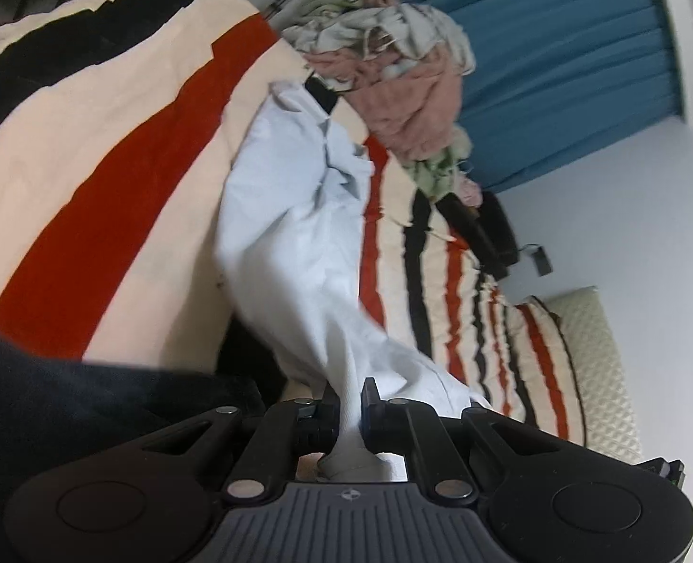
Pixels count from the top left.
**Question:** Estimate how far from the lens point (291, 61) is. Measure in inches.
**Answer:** about 25.4 in

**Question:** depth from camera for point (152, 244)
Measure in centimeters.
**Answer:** about 29.3 cm

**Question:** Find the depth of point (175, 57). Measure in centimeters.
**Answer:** about 37.7 cm

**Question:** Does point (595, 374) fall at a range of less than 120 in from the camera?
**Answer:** yes

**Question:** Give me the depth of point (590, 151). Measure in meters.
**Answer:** about 1.869 m

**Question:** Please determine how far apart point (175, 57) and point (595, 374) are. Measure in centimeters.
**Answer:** about 178.6 cm

